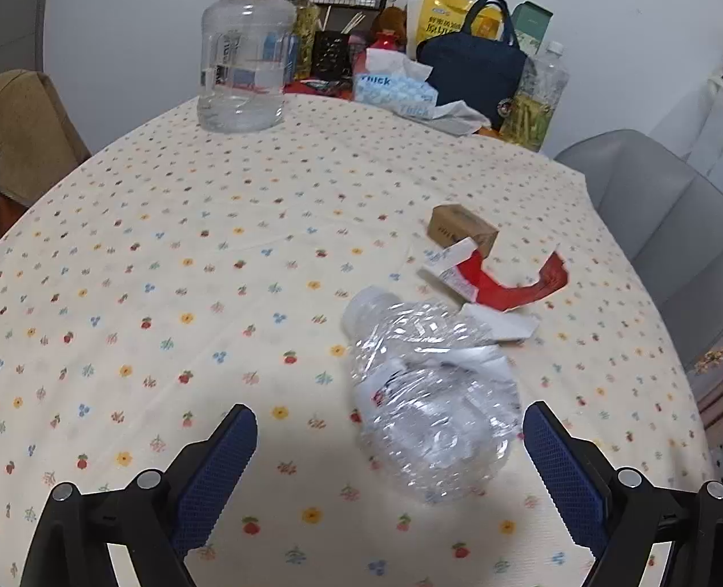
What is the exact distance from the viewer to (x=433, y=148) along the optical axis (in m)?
0.446

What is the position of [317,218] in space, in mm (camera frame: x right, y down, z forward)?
(-35, -59, 272)

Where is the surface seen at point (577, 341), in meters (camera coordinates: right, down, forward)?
(0.159, 0.034, 0.222)

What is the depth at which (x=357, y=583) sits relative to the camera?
103 millimetres

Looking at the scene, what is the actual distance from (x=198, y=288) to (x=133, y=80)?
1.255 metres

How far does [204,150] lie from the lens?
0.343m

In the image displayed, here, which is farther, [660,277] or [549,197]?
[660,277]

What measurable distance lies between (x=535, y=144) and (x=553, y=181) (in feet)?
0.477

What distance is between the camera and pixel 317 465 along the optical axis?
5.49 inches

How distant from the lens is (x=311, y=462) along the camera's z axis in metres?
0.140

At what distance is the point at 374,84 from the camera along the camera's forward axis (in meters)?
0.506

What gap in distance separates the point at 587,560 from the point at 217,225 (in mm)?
318

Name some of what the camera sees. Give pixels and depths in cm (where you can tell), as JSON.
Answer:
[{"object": "crushed clear plastic bottle", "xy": [431, 396]}, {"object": "big clear water jug", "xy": [242, 59]}, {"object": "small brown box", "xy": [462, 229], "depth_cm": 24.8}, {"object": "flowered tablecloth", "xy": [159, 299], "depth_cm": 18.9}]

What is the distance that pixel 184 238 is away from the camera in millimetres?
232

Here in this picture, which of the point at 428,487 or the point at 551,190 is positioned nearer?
the point at 428,487

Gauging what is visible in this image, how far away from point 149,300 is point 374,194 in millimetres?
213

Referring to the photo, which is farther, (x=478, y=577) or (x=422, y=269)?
(x=422, y=269)

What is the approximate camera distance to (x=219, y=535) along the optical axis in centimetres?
10.8
